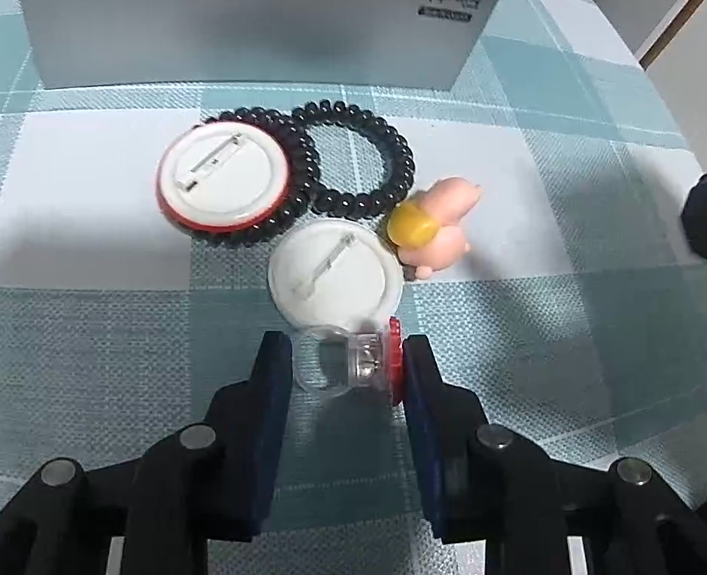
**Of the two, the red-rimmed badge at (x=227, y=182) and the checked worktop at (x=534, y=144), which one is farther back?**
checked worktop

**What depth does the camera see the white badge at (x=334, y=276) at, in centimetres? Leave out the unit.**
14.5

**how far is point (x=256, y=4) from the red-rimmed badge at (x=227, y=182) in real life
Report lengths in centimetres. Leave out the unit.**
6.5

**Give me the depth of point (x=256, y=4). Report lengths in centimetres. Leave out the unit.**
13.6

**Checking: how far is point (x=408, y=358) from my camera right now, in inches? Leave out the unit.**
4.3

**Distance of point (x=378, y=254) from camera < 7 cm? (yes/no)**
no

